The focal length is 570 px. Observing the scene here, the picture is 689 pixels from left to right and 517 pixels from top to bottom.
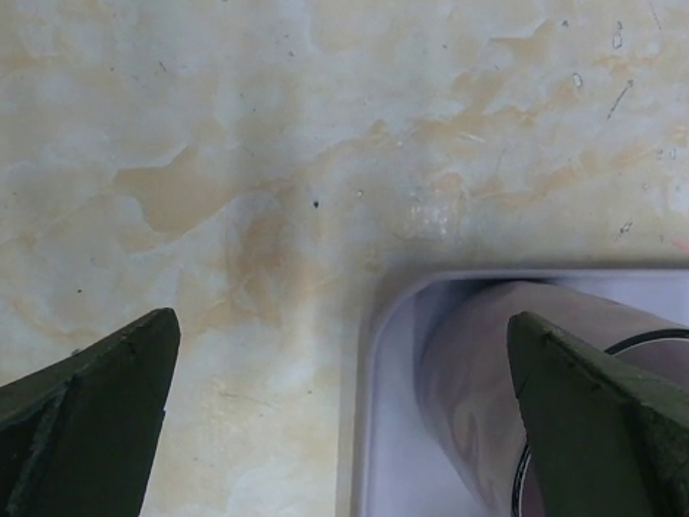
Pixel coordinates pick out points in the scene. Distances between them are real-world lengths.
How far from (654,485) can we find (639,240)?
0.651 feet

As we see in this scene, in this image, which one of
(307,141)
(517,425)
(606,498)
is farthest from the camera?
(307,141)

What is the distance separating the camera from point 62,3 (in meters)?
0.186

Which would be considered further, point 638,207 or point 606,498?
point 638,207

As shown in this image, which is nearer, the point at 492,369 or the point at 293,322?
the point at 492,369

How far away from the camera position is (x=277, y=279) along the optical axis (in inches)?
8.63

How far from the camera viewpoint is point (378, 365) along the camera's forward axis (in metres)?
0.232

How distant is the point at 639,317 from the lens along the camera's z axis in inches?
6.66

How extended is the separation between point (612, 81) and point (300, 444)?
7.79 inches

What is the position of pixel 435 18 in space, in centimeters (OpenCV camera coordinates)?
(3.4, -9.1, 21.5)

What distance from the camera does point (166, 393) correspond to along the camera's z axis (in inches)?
5.59

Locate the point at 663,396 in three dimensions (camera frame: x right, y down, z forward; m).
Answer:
(0.050, 0.022, 0.090)

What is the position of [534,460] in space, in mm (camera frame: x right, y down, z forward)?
(43, 46, 129)

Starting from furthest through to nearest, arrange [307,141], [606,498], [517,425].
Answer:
[307,141] > [517,425] > [606,498]

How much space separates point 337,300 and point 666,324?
0.374ft

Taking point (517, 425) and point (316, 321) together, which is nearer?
point (517, 425)

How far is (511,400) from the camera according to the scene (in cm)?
16.6

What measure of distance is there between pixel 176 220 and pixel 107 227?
2.4 cm

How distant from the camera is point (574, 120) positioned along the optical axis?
0.236 m

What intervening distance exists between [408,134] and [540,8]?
0.240 ft

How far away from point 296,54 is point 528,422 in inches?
5.77

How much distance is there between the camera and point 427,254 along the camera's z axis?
0.231 metres

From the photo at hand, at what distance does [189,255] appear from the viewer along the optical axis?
0.690ft
